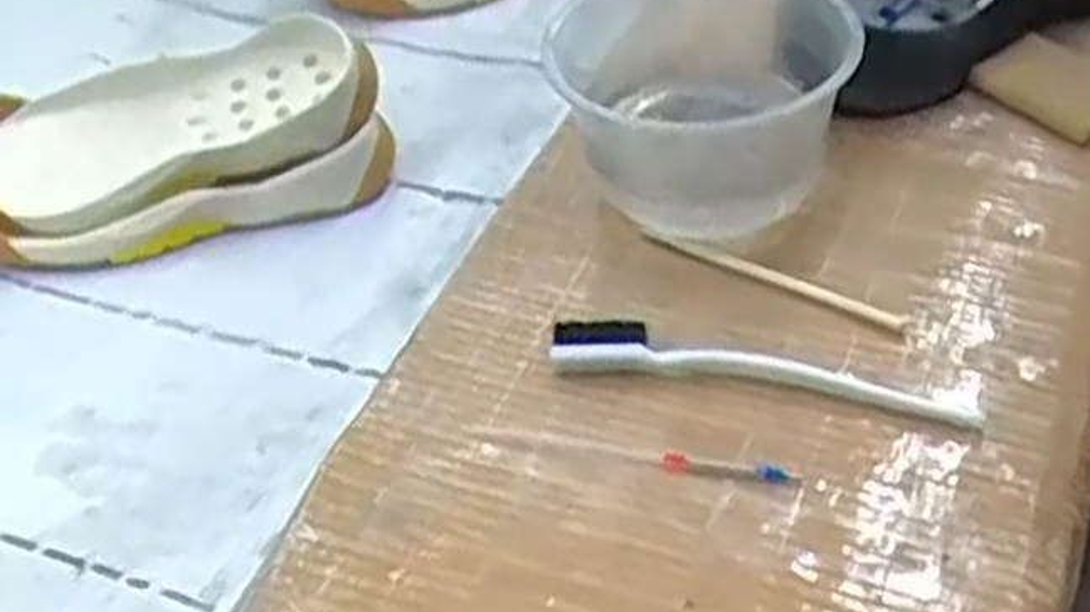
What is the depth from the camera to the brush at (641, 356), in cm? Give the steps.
Opposite edges: (549, 354), (982, 415)
True span across the view ≈ 17.1 cm
Span in the image = √((982 − 549)² + (415 − 354)²) = 437 px
Focal length ≈ 1290 px
Distance = focal length × true span / span in the image = 1290 × 17.1 / 437 = 50.5 cm
